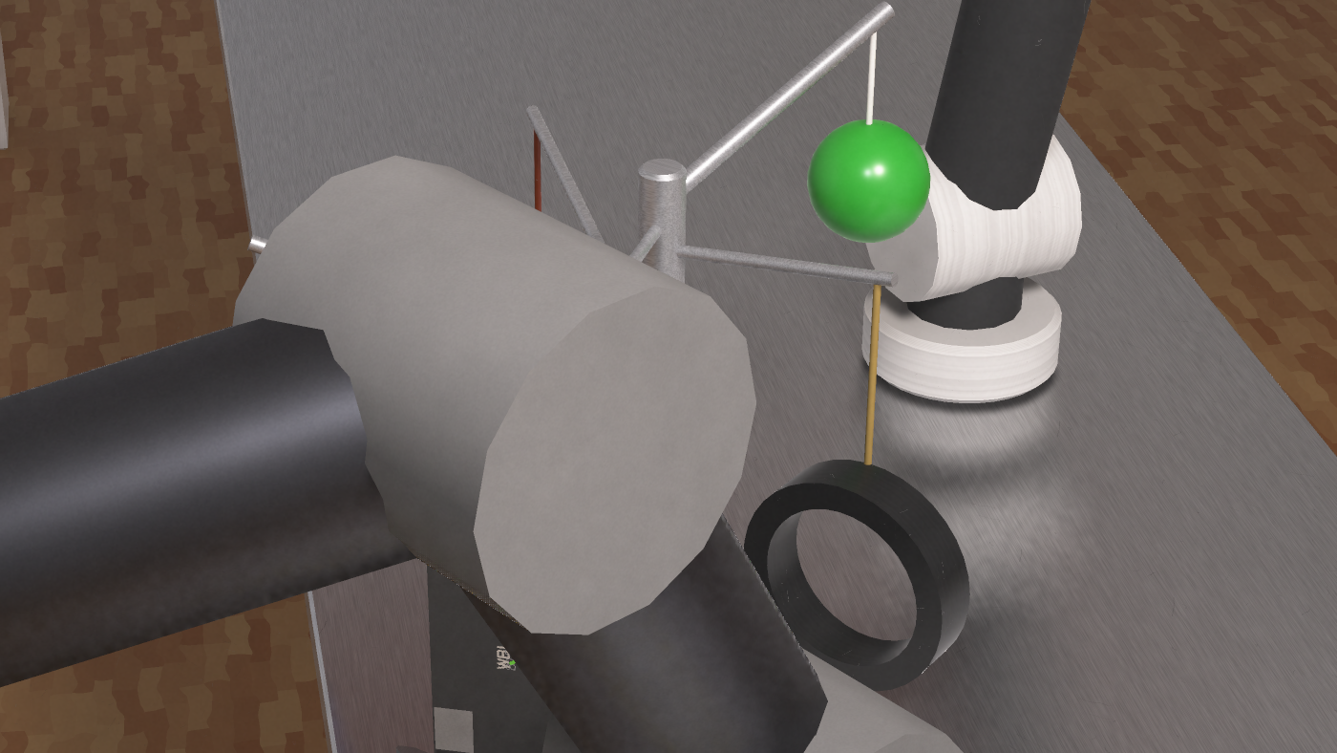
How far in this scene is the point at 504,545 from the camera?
2.194 feet

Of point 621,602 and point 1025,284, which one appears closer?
point 621,602

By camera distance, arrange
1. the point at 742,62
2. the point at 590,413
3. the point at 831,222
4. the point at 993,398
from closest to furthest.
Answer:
1. the point at 590,413
2. the point at 831,222
3. the point at 993,398
4. the point at 742,62

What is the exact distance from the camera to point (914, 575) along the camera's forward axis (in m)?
1.156

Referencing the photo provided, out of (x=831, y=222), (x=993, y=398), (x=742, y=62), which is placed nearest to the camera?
(x=831, y=222)

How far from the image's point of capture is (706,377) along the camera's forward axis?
2.293ft

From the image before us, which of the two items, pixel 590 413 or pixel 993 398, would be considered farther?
pixel 993 398

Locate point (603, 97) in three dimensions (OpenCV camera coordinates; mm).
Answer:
(-44, -187, 1834)

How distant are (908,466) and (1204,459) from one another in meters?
0.156

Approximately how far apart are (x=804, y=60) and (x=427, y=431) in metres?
1.258

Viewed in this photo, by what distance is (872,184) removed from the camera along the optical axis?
123.1cm

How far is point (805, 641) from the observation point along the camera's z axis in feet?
3.965

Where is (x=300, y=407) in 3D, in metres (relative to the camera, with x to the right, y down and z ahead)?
(-0.092, 0.008, 0.686)

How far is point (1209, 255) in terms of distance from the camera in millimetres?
3159

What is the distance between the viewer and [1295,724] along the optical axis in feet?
4.024

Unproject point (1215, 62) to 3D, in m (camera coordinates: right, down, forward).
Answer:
(0.733, -0.421, 3.665)

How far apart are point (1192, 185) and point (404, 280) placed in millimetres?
2737

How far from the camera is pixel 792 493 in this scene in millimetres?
1178

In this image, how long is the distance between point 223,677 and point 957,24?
4.054 ft

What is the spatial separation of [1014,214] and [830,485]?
12.95 inches

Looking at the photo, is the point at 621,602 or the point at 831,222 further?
the point at 831,222

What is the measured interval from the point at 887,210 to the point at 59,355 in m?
1.845

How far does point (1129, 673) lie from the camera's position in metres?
1.260
